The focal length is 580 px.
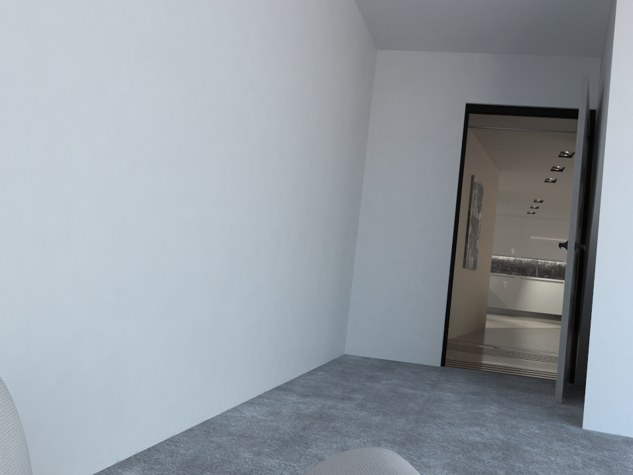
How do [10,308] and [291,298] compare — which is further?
[291,298]

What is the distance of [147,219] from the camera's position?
190 centimetres

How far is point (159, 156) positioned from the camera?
6.33 ft

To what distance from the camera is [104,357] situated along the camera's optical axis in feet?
5.78

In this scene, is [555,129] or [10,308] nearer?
[10,308]

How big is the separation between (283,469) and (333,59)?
254 cm

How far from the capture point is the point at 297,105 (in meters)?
3.11

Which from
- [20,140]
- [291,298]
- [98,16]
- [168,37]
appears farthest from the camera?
[291,298]

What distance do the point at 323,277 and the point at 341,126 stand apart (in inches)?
40.5

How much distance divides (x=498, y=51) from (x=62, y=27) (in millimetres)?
3721

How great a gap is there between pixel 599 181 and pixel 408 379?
173 centimetres

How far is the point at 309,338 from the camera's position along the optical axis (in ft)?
12.1

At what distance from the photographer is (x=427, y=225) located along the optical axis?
4.56 meters

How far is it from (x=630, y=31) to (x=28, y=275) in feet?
9.57

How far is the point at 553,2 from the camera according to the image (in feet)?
11.7

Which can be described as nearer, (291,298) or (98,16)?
(98,16)

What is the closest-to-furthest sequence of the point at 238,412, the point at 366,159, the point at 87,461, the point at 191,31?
the point at 87,461
the point at 191,31
the point at 238,412
the point at 366,159

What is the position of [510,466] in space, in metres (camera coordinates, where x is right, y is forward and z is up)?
(0.72, 2.10, -0.85)

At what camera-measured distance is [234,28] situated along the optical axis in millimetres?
2339

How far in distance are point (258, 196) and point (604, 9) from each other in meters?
2.60

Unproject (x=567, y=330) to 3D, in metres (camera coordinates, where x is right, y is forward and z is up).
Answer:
(1.53, 3.41, -0.57)

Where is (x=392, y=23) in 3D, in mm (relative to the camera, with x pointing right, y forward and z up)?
(558, 4254, 1573)

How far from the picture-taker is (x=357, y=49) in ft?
13.7
